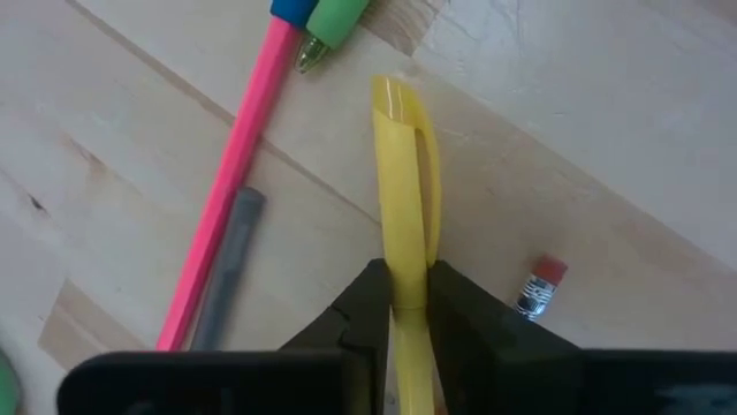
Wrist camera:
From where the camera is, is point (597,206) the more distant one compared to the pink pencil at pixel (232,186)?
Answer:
no
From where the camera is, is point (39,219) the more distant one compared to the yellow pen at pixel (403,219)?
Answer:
yes
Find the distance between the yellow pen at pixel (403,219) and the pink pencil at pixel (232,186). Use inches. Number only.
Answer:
2.2
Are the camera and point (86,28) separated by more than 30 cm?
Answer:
no
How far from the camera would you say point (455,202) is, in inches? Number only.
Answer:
4.2
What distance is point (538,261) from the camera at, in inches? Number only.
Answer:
4.0
